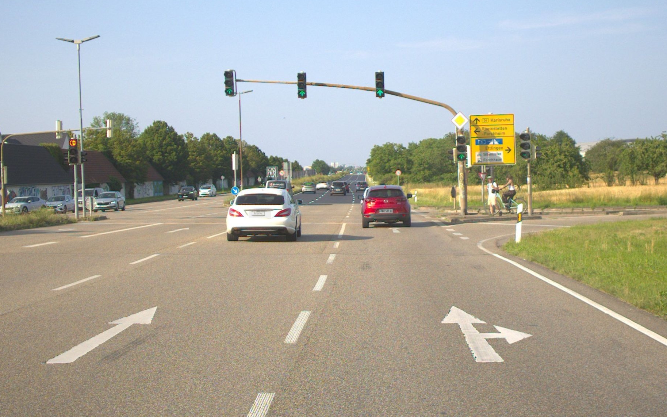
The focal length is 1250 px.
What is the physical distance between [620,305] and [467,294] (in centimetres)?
241

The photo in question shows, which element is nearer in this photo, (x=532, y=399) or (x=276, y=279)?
(x=532, y=399)

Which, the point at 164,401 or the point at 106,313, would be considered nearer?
the point at 164,401

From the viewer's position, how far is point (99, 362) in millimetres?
10587

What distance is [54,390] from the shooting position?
9.16 meters

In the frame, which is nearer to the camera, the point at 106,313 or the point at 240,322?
the point at 240,322

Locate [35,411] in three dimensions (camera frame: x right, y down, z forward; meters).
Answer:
(-1.98, 1.34, 8.33)

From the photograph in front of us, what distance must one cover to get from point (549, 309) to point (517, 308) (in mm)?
384

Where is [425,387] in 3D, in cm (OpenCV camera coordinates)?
(69, 133, 933)

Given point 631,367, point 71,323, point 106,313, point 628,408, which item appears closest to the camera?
point 628,408

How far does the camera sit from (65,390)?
9270 mm

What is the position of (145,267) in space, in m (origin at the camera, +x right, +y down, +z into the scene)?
(-3.36, 1.04, 22.33)

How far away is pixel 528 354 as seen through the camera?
435 inches

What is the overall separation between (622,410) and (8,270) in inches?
612

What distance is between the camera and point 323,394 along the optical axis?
29.3 ft

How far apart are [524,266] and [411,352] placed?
11217 mm

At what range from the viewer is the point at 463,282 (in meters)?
18.7

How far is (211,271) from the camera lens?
70.0 ft

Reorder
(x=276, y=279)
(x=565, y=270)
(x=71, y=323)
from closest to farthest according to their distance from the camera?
(x=71, y=323) < (x=276, y=279) < (x=565, y=270)

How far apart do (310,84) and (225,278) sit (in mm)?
36185

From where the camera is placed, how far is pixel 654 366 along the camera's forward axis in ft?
33.6

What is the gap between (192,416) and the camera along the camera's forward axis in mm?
8194

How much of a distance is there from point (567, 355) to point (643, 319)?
310cm
